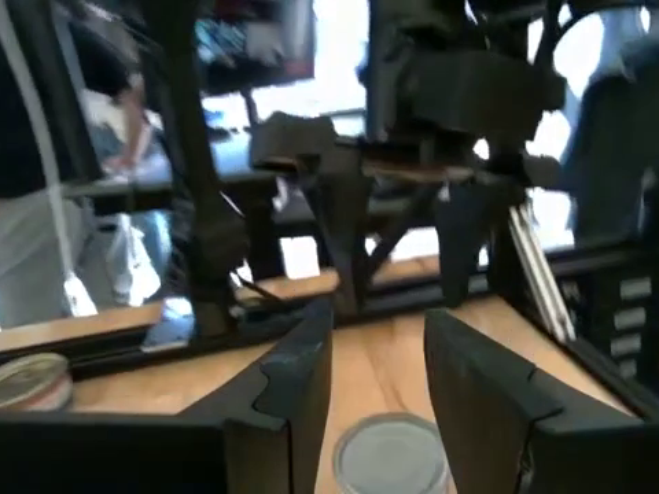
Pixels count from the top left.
am i left of the silver lid at [389, 457]
1: Yes
2: No

1: Yes

Along the viewing direction, how far away is the silver lid at [389, 457]?
1: 1.020 m
2: 0.352 m
3: 0.206 m
4: 0.599 m

2: 0.352 m

